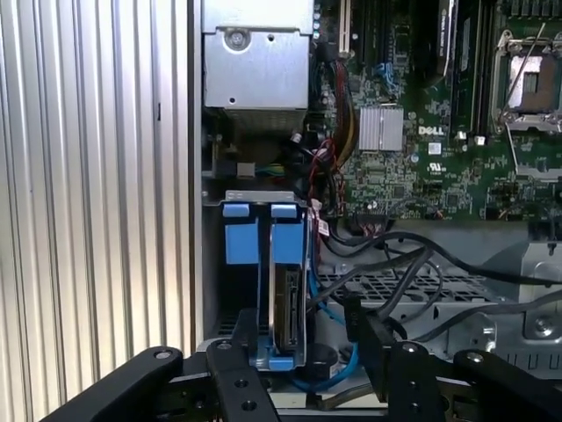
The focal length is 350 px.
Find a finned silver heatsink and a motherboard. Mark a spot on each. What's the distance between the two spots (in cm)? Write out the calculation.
Finned silver heatsink: pixel (381, 123), depth ≈ 34.5 cm
Motherboard: pixel (475, 149), depth ≈ 35.8 cm
Offset in the image plane ≈ 10.5 cm
Depth offset = 35.8 − 34.5 = 1.3 cm
Total distance = √(offset in the image plane² + depth offset²) = √(10.5² + 1.3²) = 10.6 cm
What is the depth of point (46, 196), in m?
0.372
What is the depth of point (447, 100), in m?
0.351
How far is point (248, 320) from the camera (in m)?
0.136
